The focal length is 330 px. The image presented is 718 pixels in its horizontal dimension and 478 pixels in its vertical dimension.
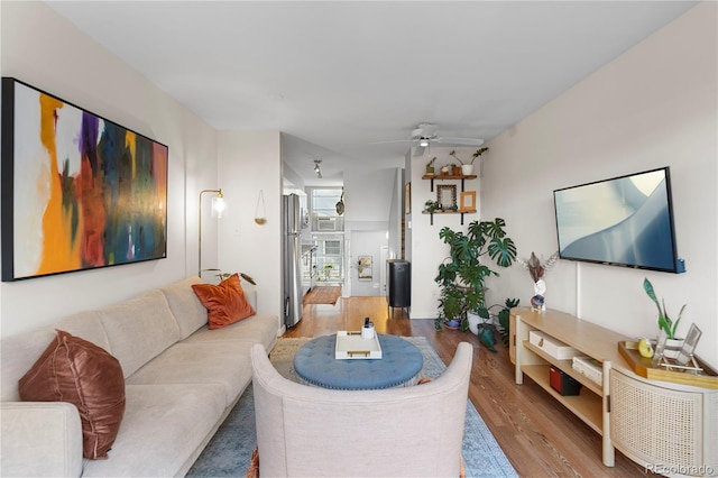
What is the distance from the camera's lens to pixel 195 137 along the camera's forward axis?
12.0 ft

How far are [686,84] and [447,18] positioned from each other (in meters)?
1.48

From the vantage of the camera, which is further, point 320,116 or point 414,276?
point 414,276

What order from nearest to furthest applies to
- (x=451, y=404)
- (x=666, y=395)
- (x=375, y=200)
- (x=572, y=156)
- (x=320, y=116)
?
(x=451, y=404), (x=666, y=395), (x=572, y=156), (x=320, y=116), (x=375, y=200)

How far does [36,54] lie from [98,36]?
482 millimetres

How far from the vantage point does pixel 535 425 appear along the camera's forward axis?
7.47 ft

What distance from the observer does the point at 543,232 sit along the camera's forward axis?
11.3 ft

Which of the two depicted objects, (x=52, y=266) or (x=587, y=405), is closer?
(x=52, y=266)

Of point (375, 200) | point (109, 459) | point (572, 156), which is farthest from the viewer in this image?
point (375, 200)

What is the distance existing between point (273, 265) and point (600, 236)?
3452mm

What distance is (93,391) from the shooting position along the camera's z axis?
136 cm

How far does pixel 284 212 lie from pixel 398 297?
228 centimetres

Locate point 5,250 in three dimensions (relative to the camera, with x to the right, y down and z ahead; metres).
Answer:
(-1.74, 0.06, 1.62)

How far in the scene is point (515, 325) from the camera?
3.02 m

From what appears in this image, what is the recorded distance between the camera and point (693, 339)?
1.70m

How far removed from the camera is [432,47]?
2.31m

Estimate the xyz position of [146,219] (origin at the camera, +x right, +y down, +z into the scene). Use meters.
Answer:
(-1.76, -0.16, 2.72)

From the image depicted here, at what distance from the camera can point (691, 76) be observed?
6.33 feet

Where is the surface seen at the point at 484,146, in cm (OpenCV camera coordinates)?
(185, -137, 486)

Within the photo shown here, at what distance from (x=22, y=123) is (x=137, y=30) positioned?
93 centimetres

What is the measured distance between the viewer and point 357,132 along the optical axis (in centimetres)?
430

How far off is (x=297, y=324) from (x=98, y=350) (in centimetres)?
349

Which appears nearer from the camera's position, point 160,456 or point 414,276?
point 160,456
